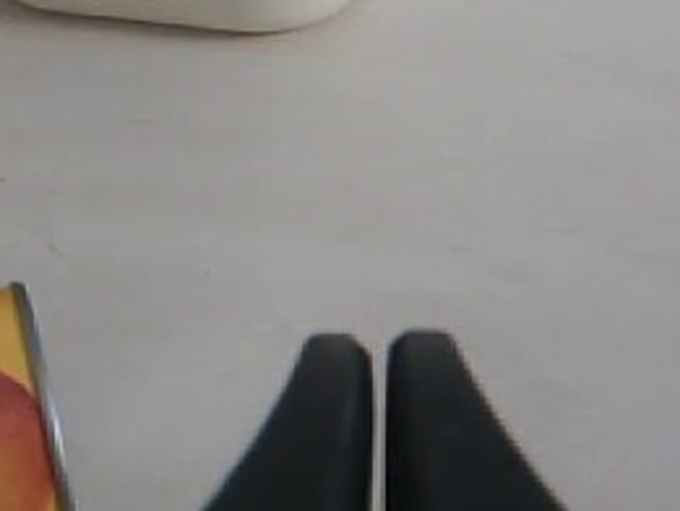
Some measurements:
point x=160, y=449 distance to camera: 0.340 m
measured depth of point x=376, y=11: 0.492 m
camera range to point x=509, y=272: 0.387 m
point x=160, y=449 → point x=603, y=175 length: 0.171 m
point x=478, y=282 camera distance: 0.384 m
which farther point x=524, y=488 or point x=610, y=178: point x=610, y=178
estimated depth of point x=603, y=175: 0.420 m
